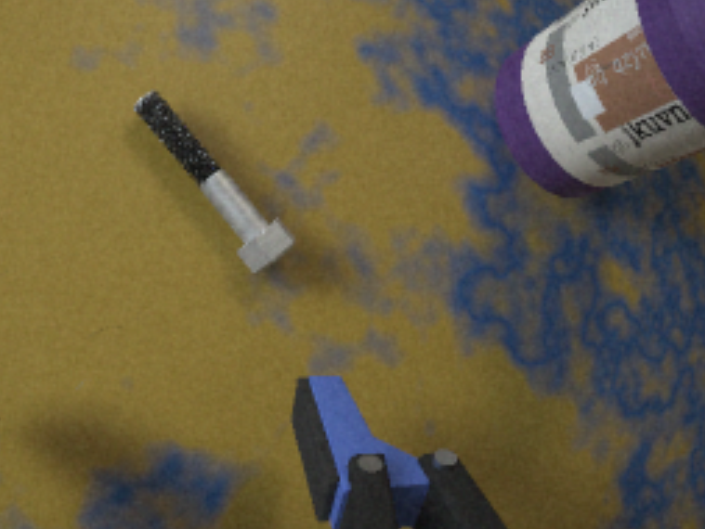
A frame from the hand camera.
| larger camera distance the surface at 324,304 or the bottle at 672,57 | surface at 324,304 |
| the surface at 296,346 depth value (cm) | 17.3 |
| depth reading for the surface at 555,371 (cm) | 20.8 |
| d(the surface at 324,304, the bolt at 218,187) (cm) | 4.2 |
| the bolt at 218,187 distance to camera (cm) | 16.0 |
